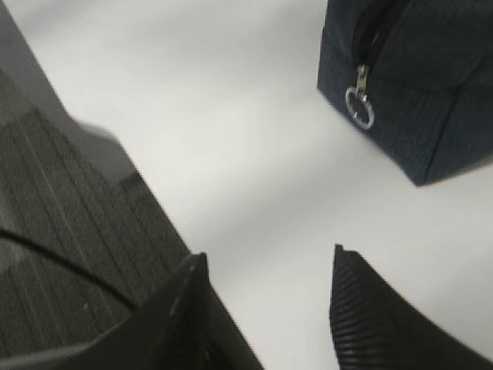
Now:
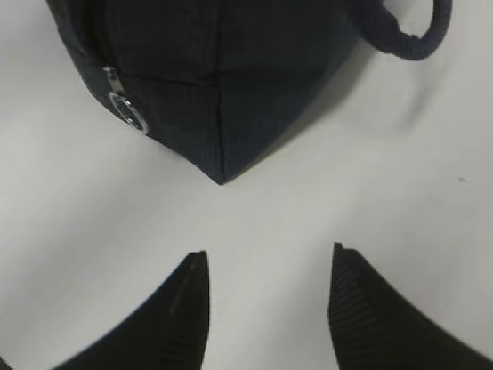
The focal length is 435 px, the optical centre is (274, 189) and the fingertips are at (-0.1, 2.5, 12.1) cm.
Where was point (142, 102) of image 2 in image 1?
[377, 100]
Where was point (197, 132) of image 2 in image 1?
[417, 135]
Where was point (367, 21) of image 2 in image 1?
out of view
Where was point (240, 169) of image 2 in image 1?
[443, 176]
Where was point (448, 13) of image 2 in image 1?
out of view
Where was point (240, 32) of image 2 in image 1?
out of view
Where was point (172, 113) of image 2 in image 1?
[401, 115]
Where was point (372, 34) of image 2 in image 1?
out of view
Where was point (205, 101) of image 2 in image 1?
[436, 110]
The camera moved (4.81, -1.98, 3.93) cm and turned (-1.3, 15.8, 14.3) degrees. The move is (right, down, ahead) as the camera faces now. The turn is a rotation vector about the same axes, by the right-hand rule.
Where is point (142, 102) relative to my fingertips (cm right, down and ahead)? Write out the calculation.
Match in image 1: (377, 100)
Lens distortion: small
With the camera's turn undone = (377, 100) rotated by (1.3, -15.8, -14.3) degrees = (231, 84)
Disparity in x = 231 - 142 = 89 px
Pixels from centre = 231 - 274 = -43 px
Depth = (focal length * move right - pixels from centre * move ahead) / disparity = (435 * 4.81 - (-43) * 3.93) / 89 = (2092.35 - (-168.99)) / 89 = 2261.34 / 89 = 25.4 cm
Right of the camera = (x - centre x) * depth / focal length = (142 - 274) * 25.4 / 435 = -7.7 cm
Down from the camera = (y - centre y) * depth / focal length = (102 - 189) * 25.4 / 435 = -5.1 cm
Offset = (right, down, depth) - fingertips = (-7.7, -5.1, 25.4) - (-0.1, 2.5, 12.1) = (-7.6, -7.6, 13.3) cm
Would the fingertips close on that exact spot? no
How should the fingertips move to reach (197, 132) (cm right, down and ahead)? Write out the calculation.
Match in image 1: (417, 135)
Lens distortion: small
With the camera's turn undone = (417, 135) rotated by (1.3, -15.8, -14.3) degrees = (276, 110)
Disparity in x = 276 - 197 = 79 px
Pixels from centre = 276 - 274 = 2 px
Depth = (focal length * move right - pixels from centre * move ahead) / disparity = (435 * 4.81 - 2 * 3.93) / 79 = (2092.35 - 7.86) / 79 = 2084.49 / 79 = 26.4 cm
Right of the camera = (x - centre x) * depth / focal length = (197 - 274) * 26.4 / 435 = -4.7 cm
Down from the camera = (y - centre y) * depth / focal length = (132 - 189) * 26.4 / 435 = -3.5 cm
Offset = (right, down, depth) - fingertips = (-4.7, -3.5, 26.4) - (-0.1, 2.5, 12.1) = (-4.6, -6.0, 14.3) cm
Would the fingertips close on that exact spot? no
